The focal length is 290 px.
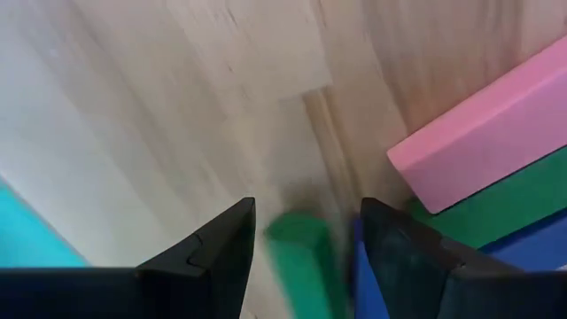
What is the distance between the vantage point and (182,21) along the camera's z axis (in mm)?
87

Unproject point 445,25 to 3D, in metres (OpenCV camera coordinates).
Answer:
(0.048, -0.041, 0.085)

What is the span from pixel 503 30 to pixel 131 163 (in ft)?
0.442

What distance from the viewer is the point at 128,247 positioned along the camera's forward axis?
0.134 meters

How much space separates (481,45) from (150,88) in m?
0.107

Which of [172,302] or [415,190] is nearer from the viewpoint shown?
[172,302]

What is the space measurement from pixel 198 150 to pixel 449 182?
0.090 meters

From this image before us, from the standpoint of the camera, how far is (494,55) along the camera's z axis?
89mm

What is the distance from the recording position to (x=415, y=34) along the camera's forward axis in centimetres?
8.6

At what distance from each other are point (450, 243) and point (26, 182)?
0.156m

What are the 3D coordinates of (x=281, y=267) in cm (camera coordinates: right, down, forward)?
(-0.2, 4.6, 12.5)

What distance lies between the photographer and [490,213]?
0.334 feet

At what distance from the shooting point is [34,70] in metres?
0.095

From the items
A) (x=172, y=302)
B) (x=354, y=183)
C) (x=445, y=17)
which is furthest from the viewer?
(x=354, y=183)

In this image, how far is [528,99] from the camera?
8.5 centimetres

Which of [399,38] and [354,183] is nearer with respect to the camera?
[399,38]

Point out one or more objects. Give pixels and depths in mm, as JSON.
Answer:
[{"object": "green block", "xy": [301, 257], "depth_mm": 118}]

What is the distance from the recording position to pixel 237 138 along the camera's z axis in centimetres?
10.5
